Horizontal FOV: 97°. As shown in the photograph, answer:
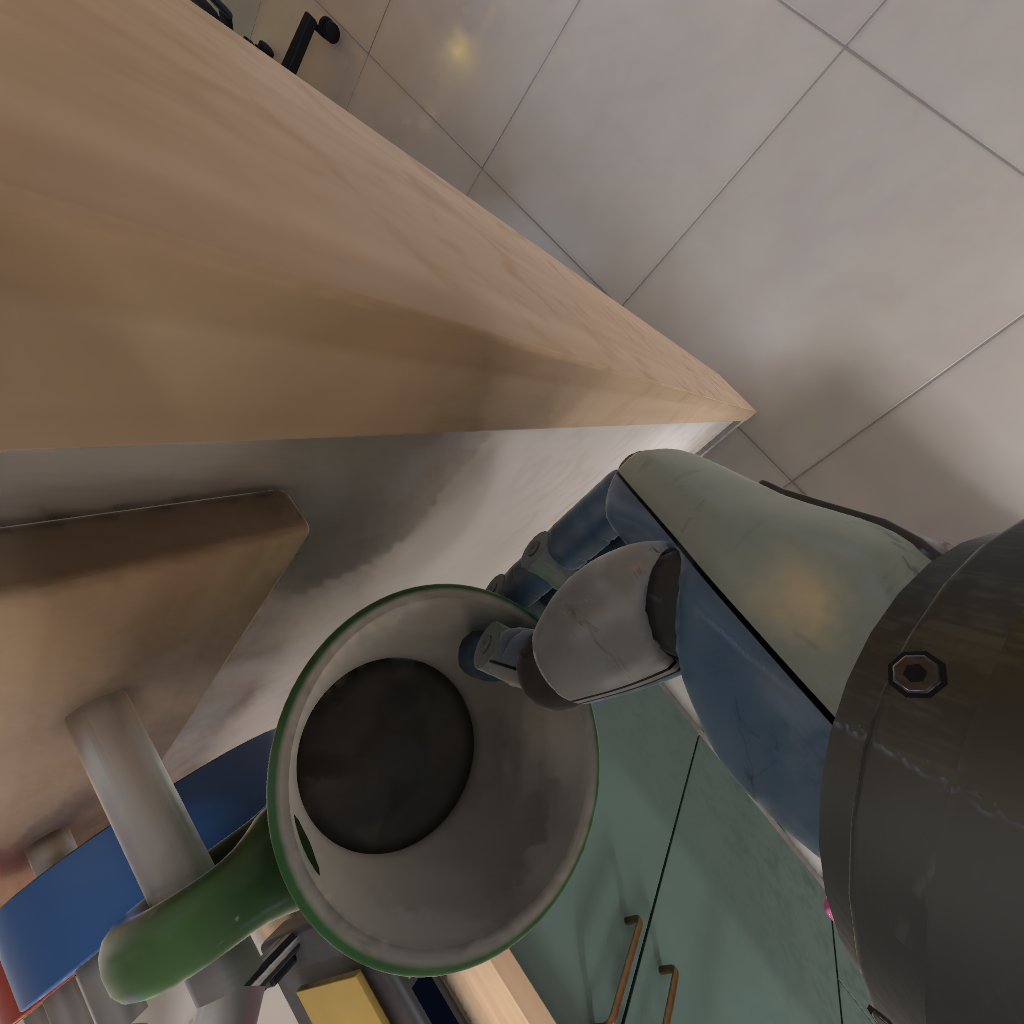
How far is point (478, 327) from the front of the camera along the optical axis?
0.09 m

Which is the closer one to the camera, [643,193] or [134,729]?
[134,729]

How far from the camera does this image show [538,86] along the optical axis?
3.884 ft

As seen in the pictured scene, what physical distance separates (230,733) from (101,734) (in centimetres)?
23.2

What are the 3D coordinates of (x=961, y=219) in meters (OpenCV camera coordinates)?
(0.838, -0.545, 0.841)

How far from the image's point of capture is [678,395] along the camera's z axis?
0.904 feet

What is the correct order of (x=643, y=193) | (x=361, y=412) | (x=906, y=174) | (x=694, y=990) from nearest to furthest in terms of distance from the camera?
(x=361, y=412)
(x=694, y=990)
(x=906, y=174)
(x=643, y=193)

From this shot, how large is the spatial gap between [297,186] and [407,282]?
0.02 m

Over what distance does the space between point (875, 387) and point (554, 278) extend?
40.97 inches

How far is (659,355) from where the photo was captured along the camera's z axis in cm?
33.0

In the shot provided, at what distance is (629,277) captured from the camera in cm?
115.2

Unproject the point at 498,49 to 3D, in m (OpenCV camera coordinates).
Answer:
(-0.036, -1.250, 1.219)

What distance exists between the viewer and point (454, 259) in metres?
0.12

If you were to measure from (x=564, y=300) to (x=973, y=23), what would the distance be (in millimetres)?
1249

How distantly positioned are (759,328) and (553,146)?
72.9cm

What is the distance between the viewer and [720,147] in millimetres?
1008

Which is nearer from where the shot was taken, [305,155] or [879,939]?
[879,939]

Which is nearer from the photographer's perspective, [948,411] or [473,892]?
[473,892]

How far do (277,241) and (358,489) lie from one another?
8.8 cm

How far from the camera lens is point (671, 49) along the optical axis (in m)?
1.02

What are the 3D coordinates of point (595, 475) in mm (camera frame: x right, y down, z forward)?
(75, -33, 404)

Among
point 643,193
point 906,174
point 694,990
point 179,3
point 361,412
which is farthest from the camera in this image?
point 643,193

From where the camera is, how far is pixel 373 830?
6.49 inches
